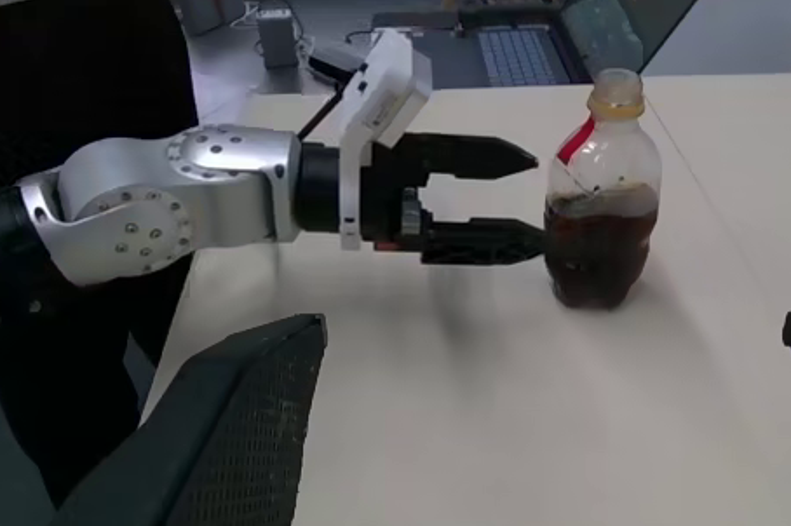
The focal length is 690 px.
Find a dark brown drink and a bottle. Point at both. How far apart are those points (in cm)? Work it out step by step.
Dark brown drink: at (598, 234), depth ~ 40.3 cm
Bottle: at (607, 169), depth ~ 38.3 cm
Offset in the image plane ~ 3.5 cm
Depth offset = 40.3 - 38.3 = 2.0 cm
Straight-line distance = sqrt(offset in the image plane**2 + depth offset**2) = sqrt(3.5**2 + 2.0**2) = 4.0 cm
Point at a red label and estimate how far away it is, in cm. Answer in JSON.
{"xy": [584, 131], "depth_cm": 38.9}
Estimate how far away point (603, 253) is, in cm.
41.3
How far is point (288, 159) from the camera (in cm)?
34.6
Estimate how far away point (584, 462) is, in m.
0.368
